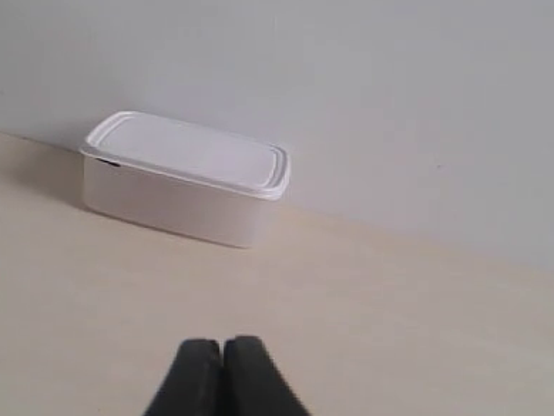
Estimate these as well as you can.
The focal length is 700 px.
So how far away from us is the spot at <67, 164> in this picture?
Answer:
Around 71.2 cm
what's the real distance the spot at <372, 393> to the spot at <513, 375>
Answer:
Around 13.0 cm
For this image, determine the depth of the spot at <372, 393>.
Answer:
Around 48.3 cm
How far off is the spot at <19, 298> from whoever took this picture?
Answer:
Around 48.5 cm
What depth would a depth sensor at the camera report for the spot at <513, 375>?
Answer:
Around 54.9 cm
